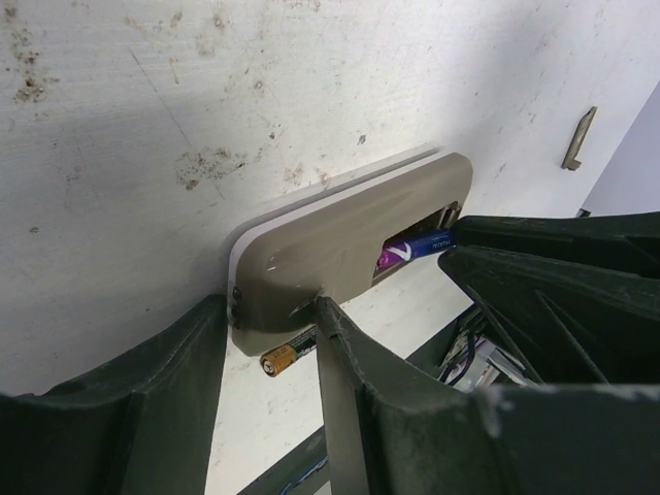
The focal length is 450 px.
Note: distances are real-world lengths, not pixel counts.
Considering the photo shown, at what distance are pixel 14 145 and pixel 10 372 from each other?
0.191ft

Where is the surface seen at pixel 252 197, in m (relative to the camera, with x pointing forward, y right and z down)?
(0.134, -0.024, -0.015)

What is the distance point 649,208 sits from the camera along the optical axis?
0.679 metres

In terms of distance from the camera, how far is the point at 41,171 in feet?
0.271

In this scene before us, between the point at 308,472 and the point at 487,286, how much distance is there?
0.802 feet

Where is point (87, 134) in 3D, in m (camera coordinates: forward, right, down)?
(0.086, -0.049, -0.023)

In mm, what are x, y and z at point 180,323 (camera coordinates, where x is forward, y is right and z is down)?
(109, -38, 19)

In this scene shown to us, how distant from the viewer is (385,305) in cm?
27.6

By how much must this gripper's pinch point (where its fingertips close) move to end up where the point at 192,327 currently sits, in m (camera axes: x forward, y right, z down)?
(-0.041, -0.014, 0.001)

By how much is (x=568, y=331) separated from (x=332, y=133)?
11.7 cm

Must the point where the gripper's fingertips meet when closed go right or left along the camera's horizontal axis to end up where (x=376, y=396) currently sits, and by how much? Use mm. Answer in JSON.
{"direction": "right", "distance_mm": 27}

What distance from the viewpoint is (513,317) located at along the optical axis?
0.611 ft

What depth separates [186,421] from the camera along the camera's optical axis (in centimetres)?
8.9

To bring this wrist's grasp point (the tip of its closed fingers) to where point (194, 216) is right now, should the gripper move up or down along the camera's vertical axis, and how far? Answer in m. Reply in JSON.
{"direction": "up", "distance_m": 0.027}

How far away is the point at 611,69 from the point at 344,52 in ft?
1.088

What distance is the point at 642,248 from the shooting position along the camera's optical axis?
178mm

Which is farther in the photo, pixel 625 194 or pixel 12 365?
pixel 625 194

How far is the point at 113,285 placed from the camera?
0.111 meters

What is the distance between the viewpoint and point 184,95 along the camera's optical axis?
0.098m

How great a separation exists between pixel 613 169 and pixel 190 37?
0.749 metres

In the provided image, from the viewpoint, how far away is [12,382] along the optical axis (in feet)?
0.335

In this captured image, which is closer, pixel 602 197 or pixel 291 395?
pixel 291 395

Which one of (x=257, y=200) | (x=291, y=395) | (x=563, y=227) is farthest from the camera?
(x=291, y=395)

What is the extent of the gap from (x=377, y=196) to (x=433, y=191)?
0.113 ft

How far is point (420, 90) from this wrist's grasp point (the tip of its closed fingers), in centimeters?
9.9

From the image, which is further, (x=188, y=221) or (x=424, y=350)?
(x=424, y=350)

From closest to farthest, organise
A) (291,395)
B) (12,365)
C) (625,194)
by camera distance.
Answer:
(12,365) < (291,395) < (625,194)
